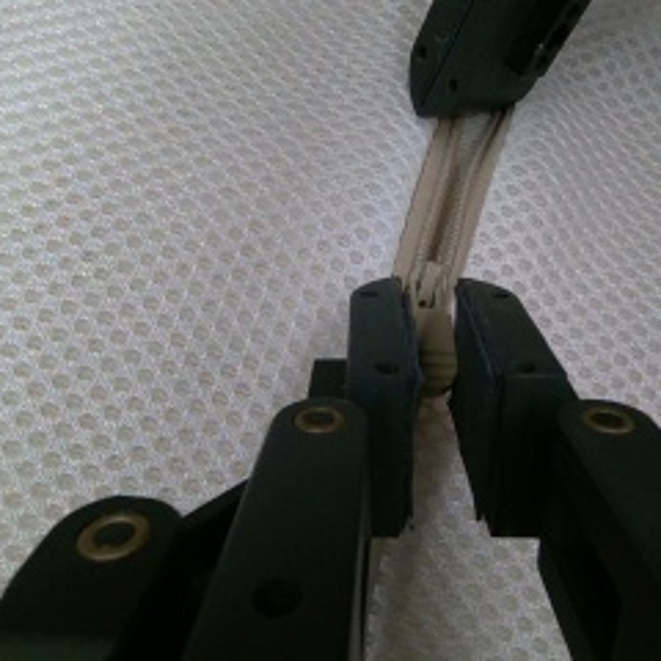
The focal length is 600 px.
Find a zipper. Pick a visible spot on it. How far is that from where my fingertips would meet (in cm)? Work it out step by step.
Where the fingertips would meet: pixel (441, 341), depth ≈ 11.2 cm
Zipper: pixel (450, 191), depth ≈ 13.2 cm
Forward = object depth - fingertip depth = 13.2 - 11.2 = 2.0 cm
Right of the fingertips ≈ 0.4 cm
Down from the fingertips ≈ -3.3 cm
Straight-line distance = √(forward² + right² + down²) = √(2.0² + 0.4² + (-3.3)²) = 3.9 cm
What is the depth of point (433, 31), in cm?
12.9
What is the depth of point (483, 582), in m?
0.110
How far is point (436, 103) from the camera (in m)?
0.134
